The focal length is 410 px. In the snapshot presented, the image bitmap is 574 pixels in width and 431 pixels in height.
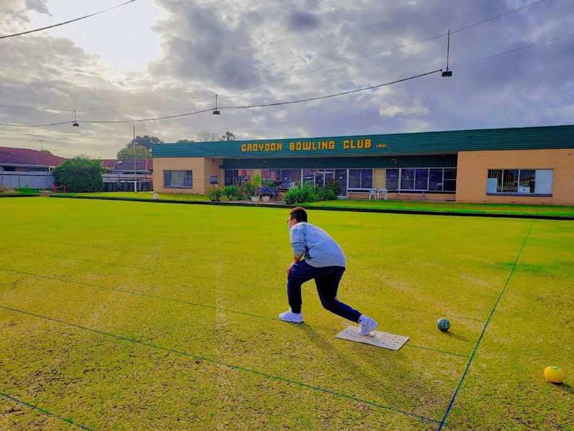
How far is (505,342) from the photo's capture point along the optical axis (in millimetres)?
4144

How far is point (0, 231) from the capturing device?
1174 centimetres

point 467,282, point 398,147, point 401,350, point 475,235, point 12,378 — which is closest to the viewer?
point 12,378

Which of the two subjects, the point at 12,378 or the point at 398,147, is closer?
the point at 12,378

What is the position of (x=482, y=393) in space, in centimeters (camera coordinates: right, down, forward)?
(153, 139, 318)

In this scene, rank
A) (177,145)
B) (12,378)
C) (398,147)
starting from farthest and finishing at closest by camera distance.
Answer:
(177,145) > (398,147) > (12,378)

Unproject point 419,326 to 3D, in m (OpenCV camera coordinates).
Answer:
(1.50, 1.26, 4.62)

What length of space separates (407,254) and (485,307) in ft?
11.5

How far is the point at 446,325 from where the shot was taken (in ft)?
14.3

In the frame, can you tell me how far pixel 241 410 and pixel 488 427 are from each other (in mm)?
1695

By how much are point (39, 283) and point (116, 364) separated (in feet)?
11.2

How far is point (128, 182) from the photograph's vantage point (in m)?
49.4

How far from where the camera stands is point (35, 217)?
616 inches

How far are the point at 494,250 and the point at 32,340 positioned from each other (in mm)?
9008

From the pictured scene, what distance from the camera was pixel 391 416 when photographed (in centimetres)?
283

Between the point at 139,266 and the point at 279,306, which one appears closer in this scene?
the point at 279,306

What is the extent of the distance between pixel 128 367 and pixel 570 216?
61.1ft

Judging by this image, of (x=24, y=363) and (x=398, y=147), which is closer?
(x=24, y=363)

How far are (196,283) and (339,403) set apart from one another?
370cm

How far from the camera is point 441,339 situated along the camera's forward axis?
423 centimetres

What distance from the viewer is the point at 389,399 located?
10.0ft

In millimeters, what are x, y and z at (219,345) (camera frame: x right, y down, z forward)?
(-669, 1280, 4000)

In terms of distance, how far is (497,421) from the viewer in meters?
2.81
